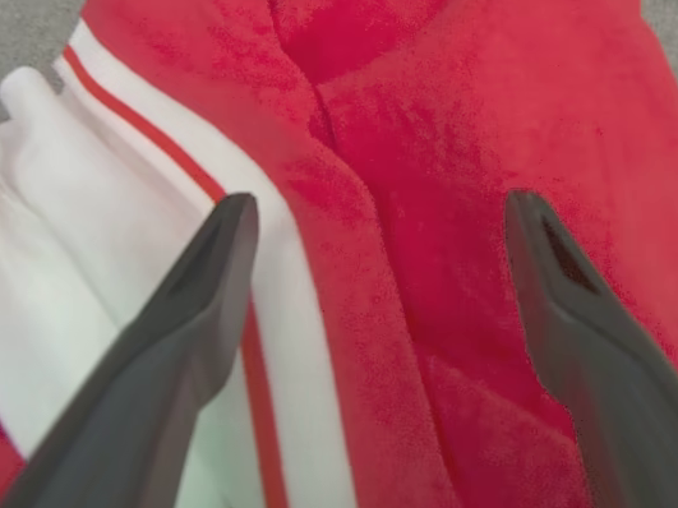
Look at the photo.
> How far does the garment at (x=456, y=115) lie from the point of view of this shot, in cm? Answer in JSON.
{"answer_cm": 11.5}
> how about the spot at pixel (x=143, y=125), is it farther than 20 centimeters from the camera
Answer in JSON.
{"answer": false}
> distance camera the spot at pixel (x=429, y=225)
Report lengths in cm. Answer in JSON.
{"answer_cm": 11.8}
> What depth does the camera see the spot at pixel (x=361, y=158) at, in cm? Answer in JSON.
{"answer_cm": 12.4}
